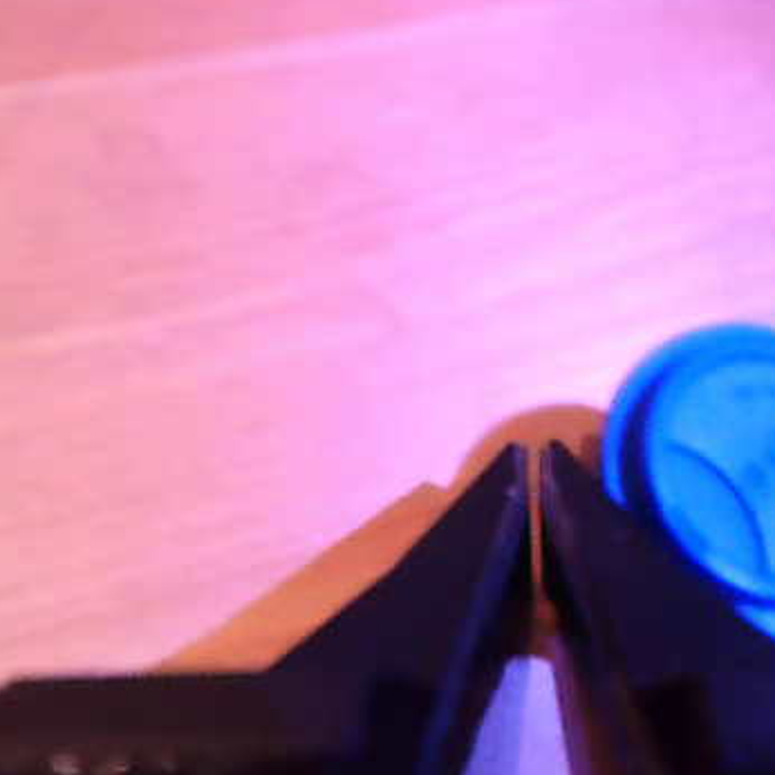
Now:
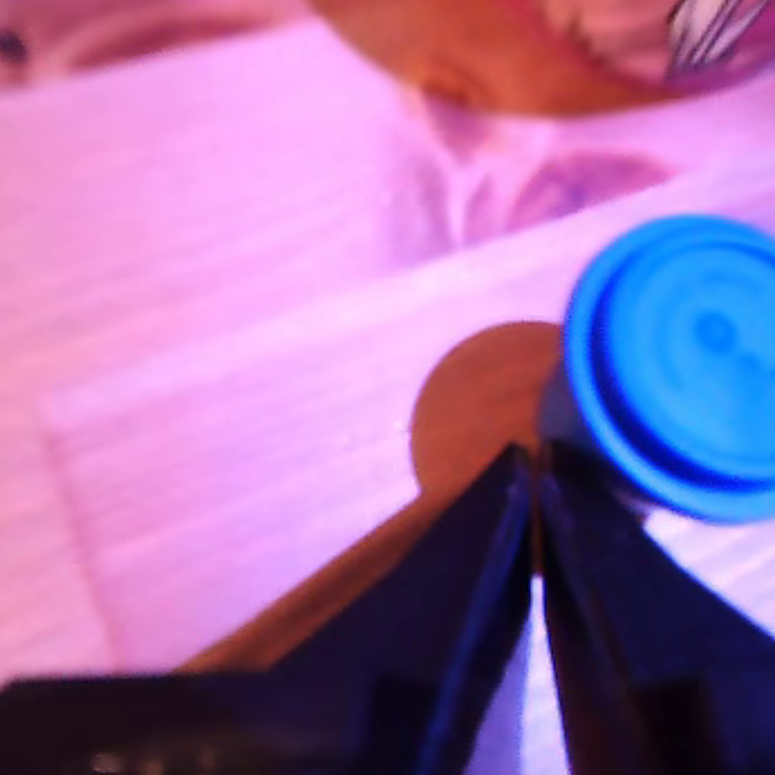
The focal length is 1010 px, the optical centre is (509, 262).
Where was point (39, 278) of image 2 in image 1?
[771, 105]
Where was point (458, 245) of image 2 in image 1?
out of view
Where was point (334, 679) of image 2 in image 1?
on the gripper
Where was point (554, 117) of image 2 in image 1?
out of view
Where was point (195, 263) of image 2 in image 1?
out of view
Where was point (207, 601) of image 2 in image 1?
out of view
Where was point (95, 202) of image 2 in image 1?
out of view
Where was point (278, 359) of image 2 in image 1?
out of view
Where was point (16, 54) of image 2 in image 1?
out of view
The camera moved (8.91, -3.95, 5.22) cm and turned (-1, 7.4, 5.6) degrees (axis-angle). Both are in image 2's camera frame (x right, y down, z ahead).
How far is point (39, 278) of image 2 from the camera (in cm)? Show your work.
Same point in image 1: (771, 105)
Lens distortion: small
With the camera's turn undone = (771, 105) rotated by (1, -7.4, -5.6) degrees = (619, 73)
Parallax in x = 619 − 39 = 580 px
Pixels from centre = 619 − 509 = 110 px
Depth = (focal length × move right − pixels from centre × move ahead) ÷ parallax = (1010 × 8.91 − 110 × 5.22) ÷ 580 = (8999.1 − 574.2) ÷ 580 = 8424.9 ÷ 580 = 14.5 cm
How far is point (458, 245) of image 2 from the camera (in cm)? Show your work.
Same point in image 1: out of view, so can't triangulate
Depth by eye ≈ 16.4 cm
